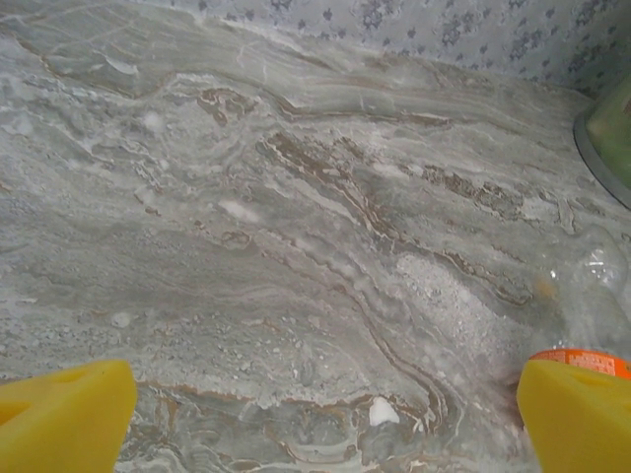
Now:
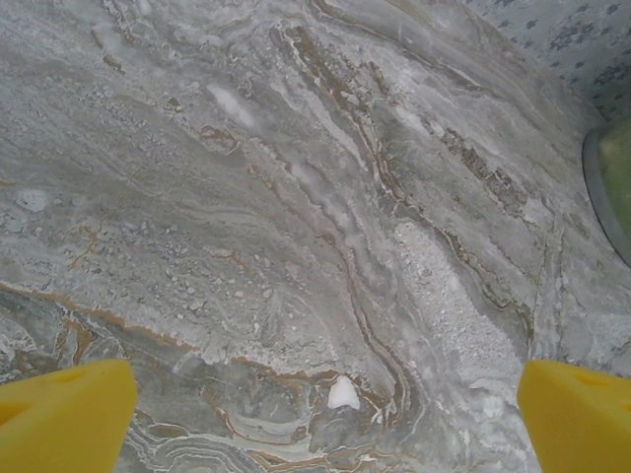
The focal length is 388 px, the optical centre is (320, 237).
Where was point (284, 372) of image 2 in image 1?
[326, 404]
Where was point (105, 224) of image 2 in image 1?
[170, 323]
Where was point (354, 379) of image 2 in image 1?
[389, 398]
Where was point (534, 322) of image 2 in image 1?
[562, 310]
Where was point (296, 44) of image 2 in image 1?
[278, 147]
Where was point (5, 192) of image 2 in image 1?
[104, 319]
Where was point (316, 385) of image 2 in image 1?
[356, 409]
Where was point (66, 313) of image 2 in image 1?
[157, 392]
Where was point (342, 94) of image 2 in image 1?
[324, 171]
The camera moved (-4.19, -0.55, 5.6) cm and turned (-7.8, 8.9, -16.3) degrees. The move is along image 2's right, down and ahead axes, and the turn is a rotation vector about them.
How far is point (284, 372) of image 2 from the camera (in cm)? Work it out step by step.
In image 1: (326, 404)
Lens distortion: small
Without the rotation = (326, 404) rotated by (7.8, -8.9, 16.3) degrees = (229, 334)
Parallax in x = 229 - 284 = -55 px
Pixels from centre = 229 - 320 = -91 px
Depth = (focal length · move right - pixels from centre · move ahead) / parallax = (388 · (-4.19) - (-91) · 5.6) / (-55) = (-1625.72 - (-509.6)) / (-55) = -1116.12 / (-55) = 20.3 cm
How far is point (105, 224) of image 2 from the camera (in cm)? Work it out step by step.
In image 1: (170, 323)
Lens distortion: small
Without the rotation = (170, 323) rotated by (7.8, -8.9, 16.3) degrees = (87, 217)
Parallax in x = 87 - 105 = -18 px
Pixels from centre = 87 - 320 = -233 px
Depth = (focal length · move right - pixels from centre · move ahead) / parallax = (388 · (-4.19) - (-233) · 5.6) / (-18) = (-1625.72 - (-1304.8)) / (-18) = -320.92 / (-18) = 17.8 cm
